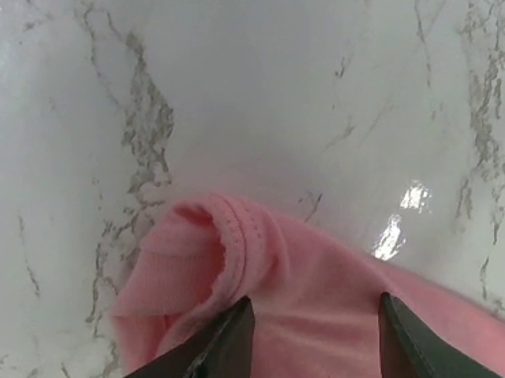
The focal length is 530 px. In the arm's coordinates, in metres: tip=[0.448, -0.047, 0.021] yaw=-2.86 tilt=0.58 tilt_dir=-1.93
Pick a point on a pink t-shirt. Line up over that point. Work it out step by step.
Pink t-shirt: pixel (324, 282)
Spot straight below the gripper: (312, 309)
Gap right in the image ≈ 0.004 m
Gap up in the image ≈ 0.007 m
Image right, in the arm's axes = (cos(yaw), sin(yaw)) = (cos(-2.86), sin(-2.86)) = (-0.961, -0.278)
Image up, in the arm's axes = (-sin(yaw), cos(yaw)) = (0.278, -0.961)
Move = gap right × image right + gap up × image up = 0.004 × (-0.961, -0.278) + 0.007 × (0.278, -0.961) = (-0.002, -0.008) m
Goal = tip + move = (0.448, -0.047) + (-0.002, -0.008) = (0.446, -0.055) m
Length of the move = √((-0.002)² + (-0.008)²) = 0.008 m
Lined up before the move (within 0.02 m)? 0.008 < 0.02, so yes
